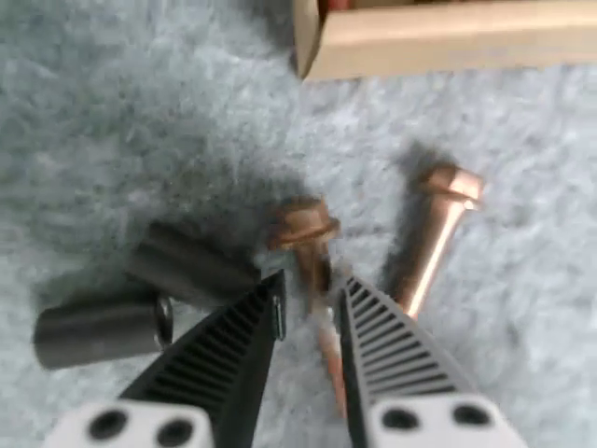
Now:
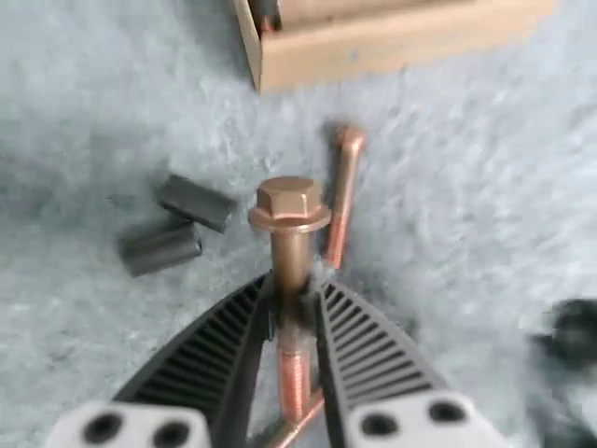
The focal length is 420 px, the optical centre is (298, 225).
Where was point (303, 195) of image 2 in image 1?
moved
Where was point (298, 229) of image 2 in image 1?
moved
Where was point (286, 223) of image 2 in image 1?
moved
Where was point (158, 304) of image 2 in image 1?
[97, 400]
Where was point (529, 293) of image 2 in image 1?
out of view
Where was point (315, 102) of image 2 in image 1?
[399, 106]
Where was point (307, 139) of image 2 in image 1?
[372, 171]
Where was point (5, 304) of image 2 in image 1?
out of view
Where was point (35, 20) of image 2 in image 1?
out of view
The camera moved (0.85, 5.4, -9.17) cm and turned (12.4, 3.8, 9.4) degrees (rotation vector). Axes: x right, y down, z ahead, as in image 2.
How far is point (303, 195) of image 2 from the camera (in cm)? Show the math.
Match in image 1: it moved, so can't triangulate
Depth ≈ 11.0 cm
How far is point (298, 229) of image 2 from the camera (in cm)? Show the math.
Match in image 1: it moved, so can't triangulate
Depth ≈ 11.1 cm
